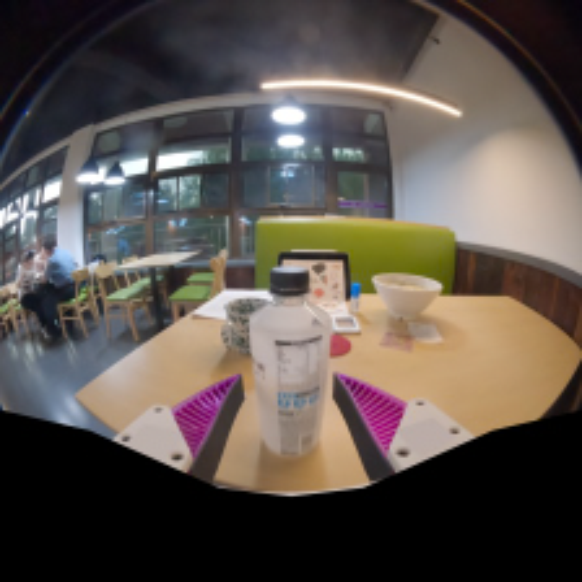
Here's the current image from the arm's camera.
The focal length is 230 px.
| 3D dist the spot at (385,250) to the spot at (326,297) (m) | 0.7 |
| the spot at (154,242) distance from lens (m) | 3.0 |
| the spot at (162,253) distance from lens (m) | 3.1 |
